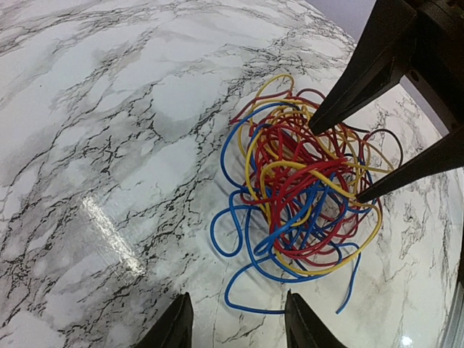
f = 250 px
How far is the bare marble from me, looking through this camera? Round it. About 15 cm.
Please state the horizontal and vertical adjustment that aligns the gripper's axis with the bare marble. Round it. Left by 8 cm; up by 8 cm.
